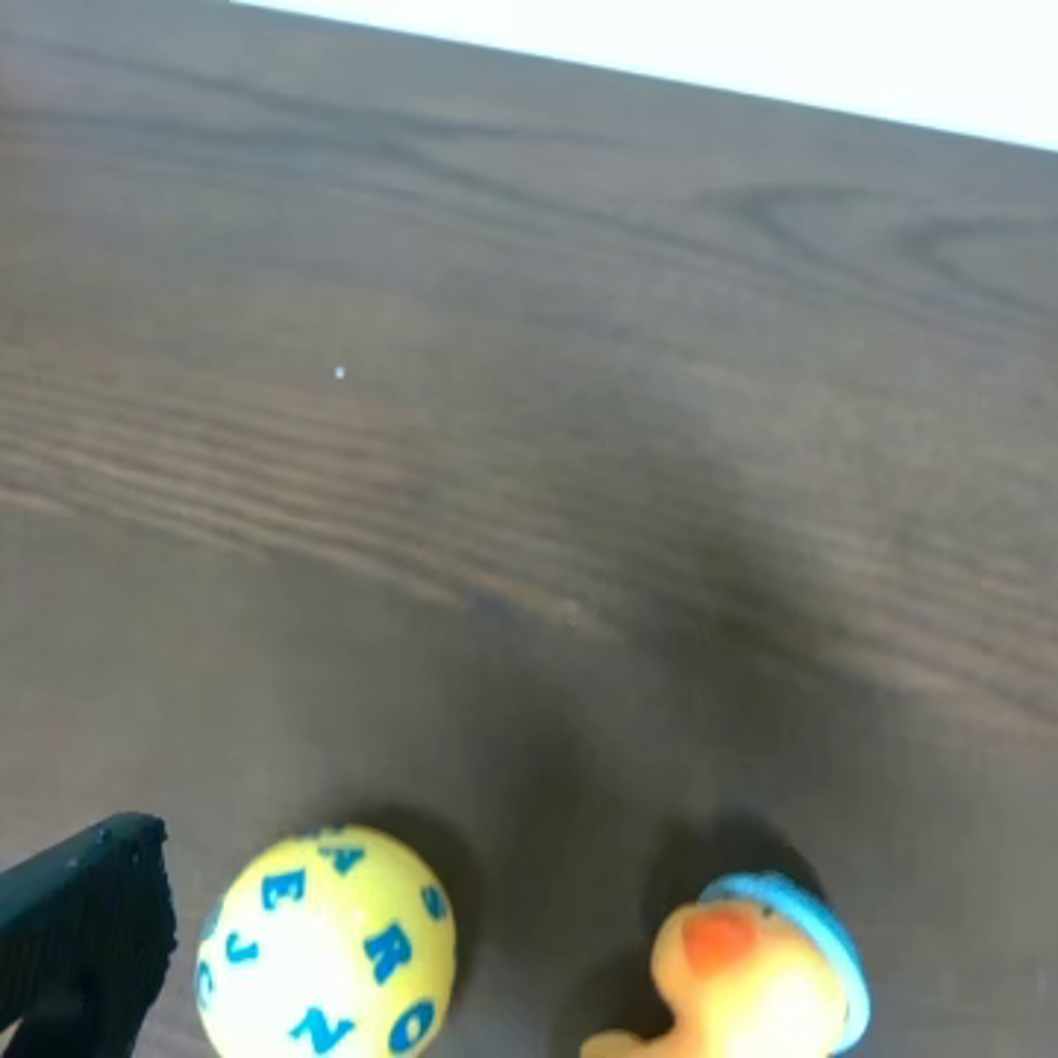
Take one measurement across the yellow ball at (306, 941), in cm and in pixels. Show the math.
True span: about 6.2 cm
Edges: (201, 941), (454, 941)
Span in the image = 454 - 201 = 253 px
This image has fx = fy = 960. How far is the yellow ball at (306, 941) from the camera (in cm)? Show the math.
Distance = focal length * true span / span in the image = 960 * 6.2 / 253 = 23.5 cm
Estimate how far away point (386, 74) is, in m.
0.528
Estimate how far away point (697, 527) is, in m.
0.376
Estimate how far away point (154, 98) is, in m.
0.507
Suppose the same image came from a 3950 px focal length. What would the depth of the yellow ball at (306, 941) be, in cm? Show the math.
Distance = focal length * true span / span in the image = 3950 * 6.2 / 253 = 96.8 cm
